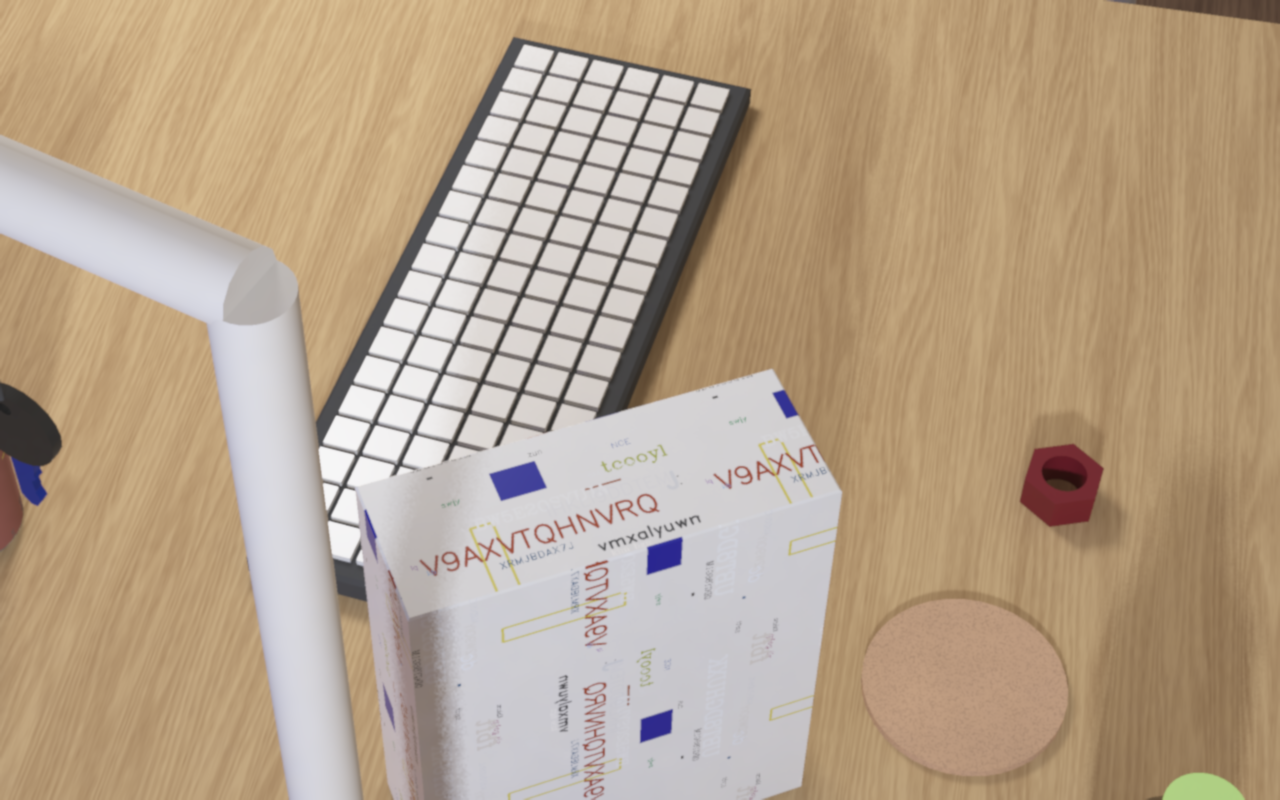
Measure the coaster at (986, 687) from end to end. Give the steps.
Actual span ≈ 8.7 cm
Opposite edges: (862, 687), (1067, 687)
Apparent span = 1067 − 862 = 205 px
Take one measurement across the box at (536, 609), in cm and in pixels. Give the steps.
Actual span ≈ 16.7 cm
Opposite edges: (371, 628), (829, 577)
Apparent span = √((829 − 371)² + (628 − 577)²) = 461 px
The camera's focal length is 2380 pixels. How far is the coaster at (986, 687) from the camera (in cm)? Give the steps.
Depth = focal length × actual span / apparent span = 2380 × 8.7 / 205 = 101.0 cm
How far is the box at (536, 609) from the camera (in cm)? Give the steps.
Depth = focal length × actual span / apparent span = 2380 × 16.7 / 461 = 86.2 cm
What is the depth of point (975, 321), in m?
1.146
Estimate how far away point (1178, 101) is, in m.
1.251
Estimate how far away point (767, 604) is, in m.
0.863
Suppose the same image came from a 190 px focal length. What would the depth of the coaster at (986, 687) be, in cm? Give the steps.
Depth = focal length × actual span / apparent span = 190 × 8.7 / 205 = 8.1 cm
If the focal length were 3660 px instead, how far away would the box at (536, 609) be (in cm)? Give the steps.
Depth = focal length × actual span / apparent span = 3660 × 16.7 / 461 = 132.6 cm
